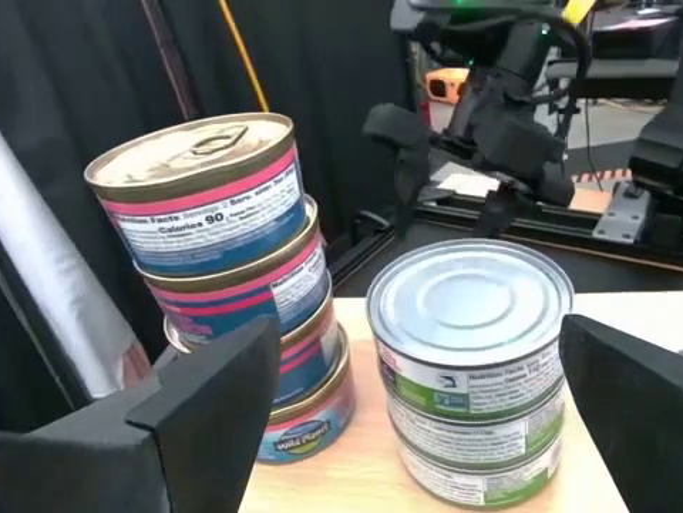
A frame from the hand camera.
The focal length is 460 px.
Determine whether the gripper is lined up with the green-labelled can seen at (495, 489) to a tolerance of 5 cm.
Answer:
No
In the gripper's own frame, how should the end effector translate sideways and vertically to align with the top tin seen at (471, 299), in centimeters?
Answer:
right 3.2; down 2.9
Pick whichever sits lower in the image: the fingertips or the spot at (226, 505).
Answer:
The spot at (226, 505)
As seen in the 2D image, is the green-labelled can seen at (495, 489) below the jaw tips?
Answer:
Yes
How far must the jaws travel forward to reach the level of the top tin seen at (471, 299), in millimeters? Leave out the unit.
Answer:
88
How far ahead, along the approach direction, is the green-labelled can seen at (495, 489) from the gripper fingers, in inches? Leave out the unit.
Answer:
2.4
